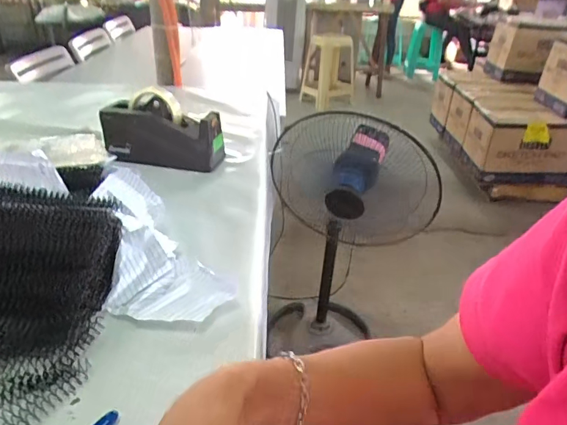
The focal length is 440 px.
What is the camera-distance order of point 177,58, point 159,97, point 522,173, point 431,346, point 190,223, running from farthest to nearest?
point 522,173 > point 177,58 > point 159,97 > point 190,223 > point 431,346

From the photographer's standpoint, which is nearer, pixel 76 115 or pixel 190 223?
pixel 190 223

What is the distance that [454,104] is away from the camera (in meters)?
2.148

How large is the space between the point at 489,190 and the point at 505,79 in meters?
0.509

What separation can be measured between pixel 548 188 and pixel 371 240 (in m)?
1.437

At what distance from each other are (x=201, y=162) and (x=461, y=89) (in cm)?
175.8

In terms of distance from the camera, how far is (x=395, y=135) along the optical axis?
2.932 ft

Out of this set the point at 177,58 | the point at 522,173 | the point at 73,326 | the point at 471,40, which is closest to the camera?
the point at 73,326

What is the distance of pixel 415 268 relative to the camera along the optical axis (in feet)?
5.301

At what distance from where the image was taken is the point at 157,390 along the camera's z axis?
370 mm

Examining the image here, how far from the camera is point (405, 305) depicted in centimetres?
154.1

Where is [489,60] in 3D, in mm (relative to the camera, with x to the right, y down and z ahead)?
(914, -673, 1939)

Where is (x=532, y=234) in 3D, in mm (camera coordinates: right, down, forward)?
(153, 14, 269)

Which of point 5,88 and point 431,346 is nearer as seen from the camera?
point 431,346

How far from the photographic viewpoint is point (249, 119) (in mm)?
956

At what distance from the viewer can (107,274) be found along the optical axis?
451mm

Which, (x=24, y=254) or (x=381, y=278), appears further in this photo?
(x=381, y=278)

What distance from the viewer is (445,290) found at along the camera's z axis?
1.580m

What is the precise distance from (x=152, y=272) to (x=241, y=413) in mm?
268

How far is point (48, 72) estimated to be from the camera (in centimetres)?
164.8

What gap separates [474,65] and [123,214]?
7.521ft

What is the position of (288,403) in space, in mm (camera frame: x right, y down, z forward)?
(3, 120, 274)

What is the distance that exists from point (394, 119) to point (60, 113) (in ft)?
5.846
